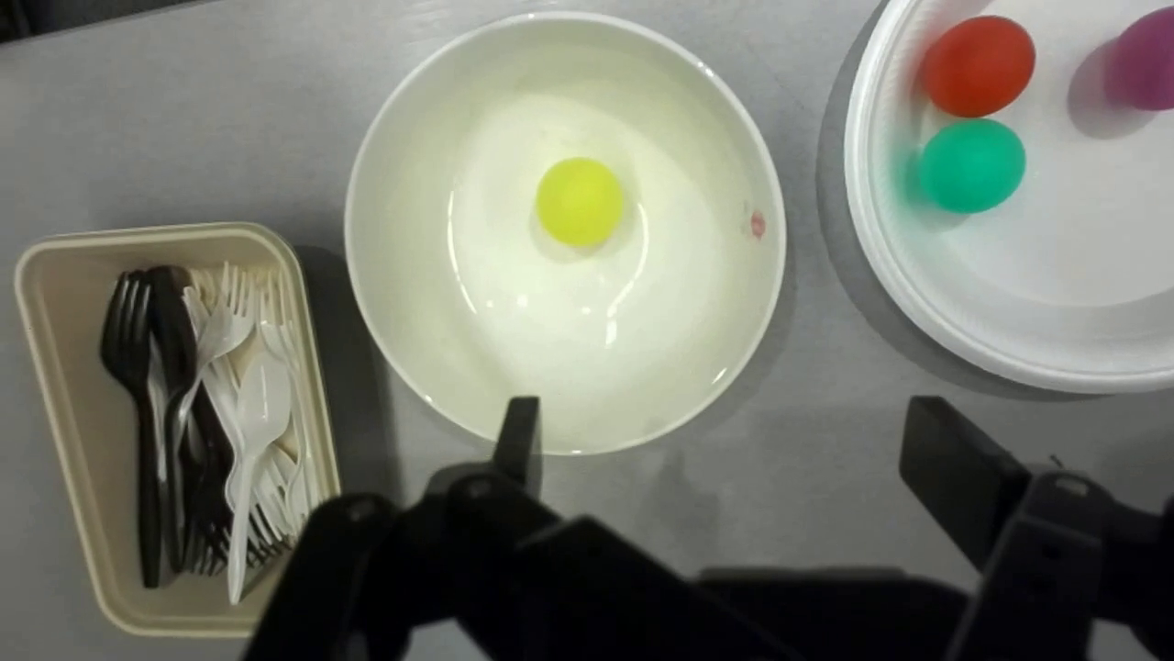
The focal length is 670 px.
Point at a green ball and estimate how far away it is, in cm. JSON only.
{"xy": [972, 168], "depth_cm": 27.2}
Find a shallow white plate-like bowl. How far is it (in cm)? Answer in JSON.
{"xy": [1033, 283], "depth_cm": 31.0}
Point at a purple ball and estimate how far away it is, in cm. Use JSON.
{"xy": [1139, 81], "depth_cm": 27.0}
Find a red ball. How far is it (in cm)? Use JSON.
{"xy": [980, 61], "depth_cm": 26.4}
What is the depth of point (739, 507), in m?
0.361
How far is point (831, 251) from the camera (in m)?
0.324
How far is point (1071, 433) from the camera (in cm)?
32.9
